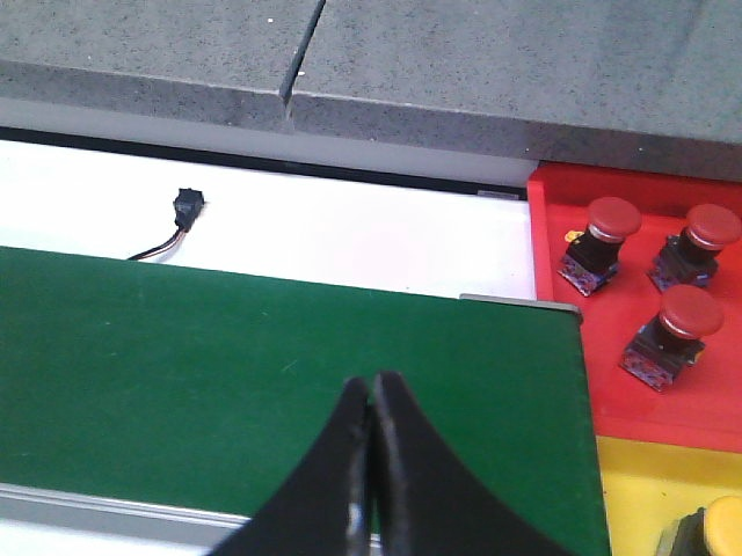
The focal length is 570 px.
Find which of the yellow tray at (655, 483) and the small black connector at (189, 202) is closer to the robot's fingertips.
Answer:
the yellow tray
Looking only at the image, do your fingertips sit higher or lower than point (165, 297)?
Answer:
lower
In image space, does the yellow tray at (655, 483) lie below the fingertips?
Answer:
yes
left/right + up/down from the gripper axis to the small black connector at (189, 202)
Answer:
left: 0.159 m and down: 0.051 m
